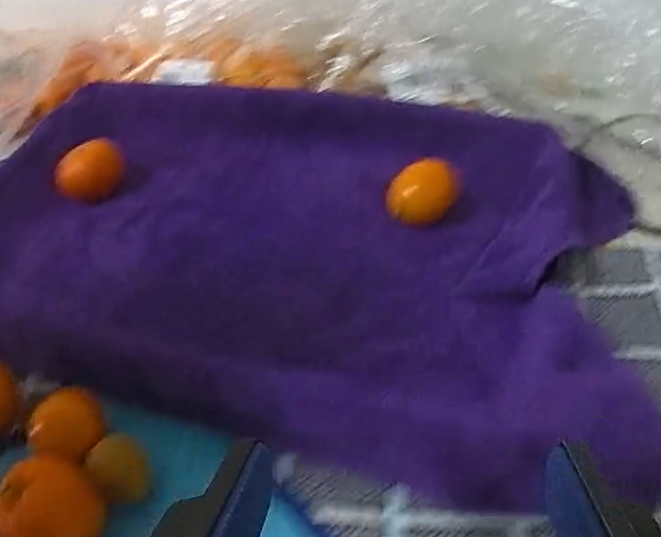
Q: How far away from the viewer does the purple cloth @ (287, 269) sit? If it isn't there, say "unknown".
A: Looking through the camera, the purple cloth @ (287, 269) is about 27.3 cm away.
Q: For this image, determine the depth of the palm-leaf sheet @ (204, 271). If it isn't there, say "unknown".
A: unknown
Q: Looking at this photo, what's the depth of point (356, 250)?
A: The estimated depth of point (356, 250) from the camera is 27.9 cm.
